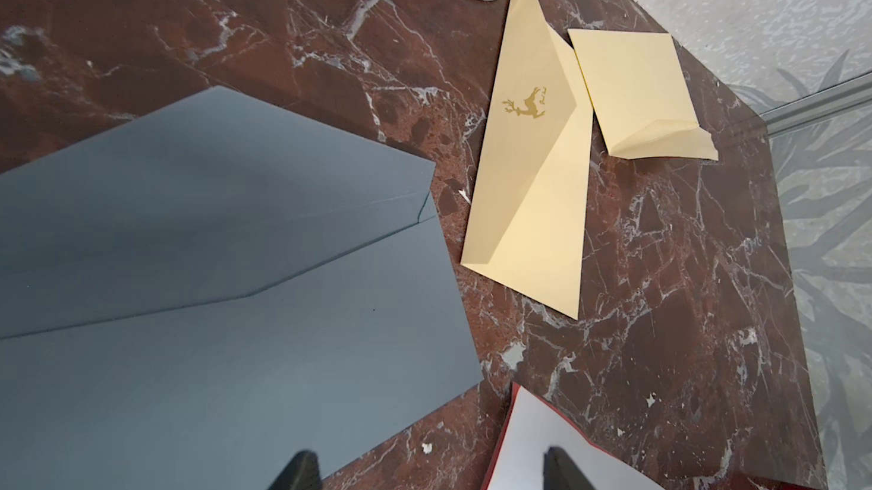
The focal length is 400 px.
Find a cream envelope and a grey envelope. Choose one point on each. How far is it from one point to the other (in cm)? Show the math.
Cream envelope: pixel (516, 161), depth ≈ 25.6 cm
Grey envelope: pixel (176, 307), depth ≈ 15.6 cm
Gap in the image plane ≈ 17.0 cm
Depth gap = 25.6 − 15.6 = 10.0 cm
Straight-line distance = √(gap in the image plane² + depth gap²) = √(17.0² + 10.0²) = 19.7 cm
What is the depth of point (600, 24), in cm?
39.6
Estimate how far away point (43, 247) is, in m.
0.138
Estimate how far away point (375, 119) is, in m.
0.227
